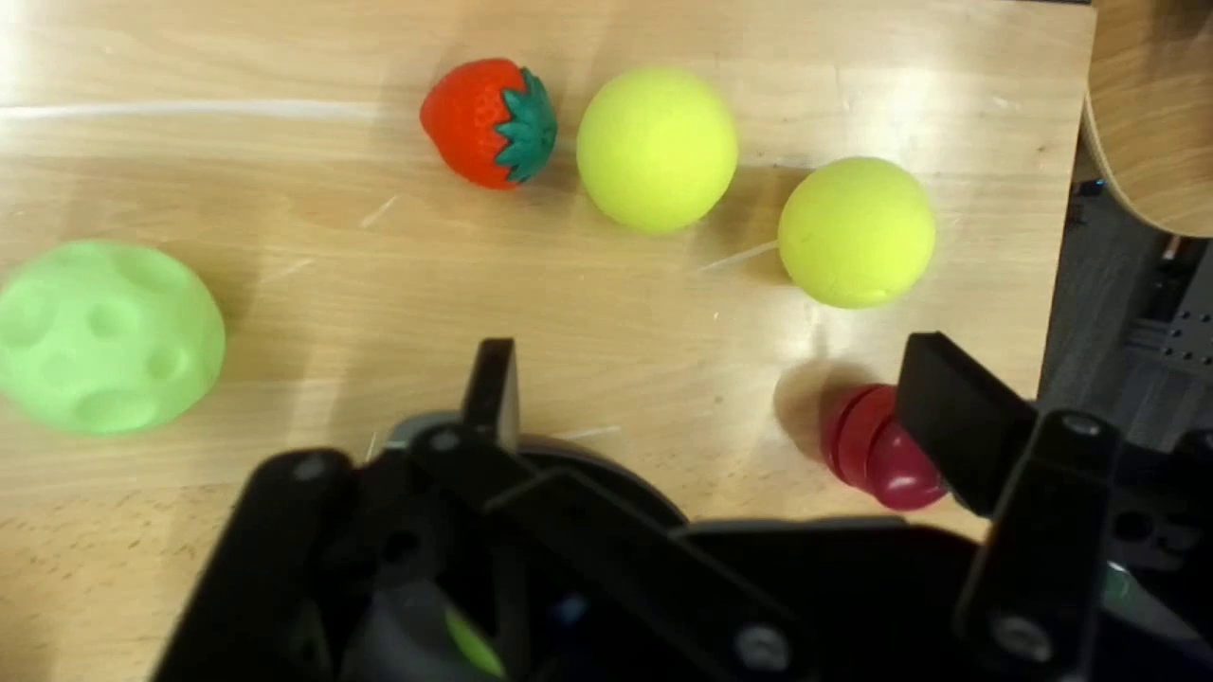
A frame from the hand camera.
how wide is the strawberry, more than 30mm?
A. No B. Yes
B
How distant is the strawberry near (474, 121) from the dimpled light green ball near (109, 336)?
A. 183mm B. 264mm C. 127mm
C
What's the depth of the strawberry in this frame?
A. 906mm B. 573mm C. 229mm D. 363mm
C
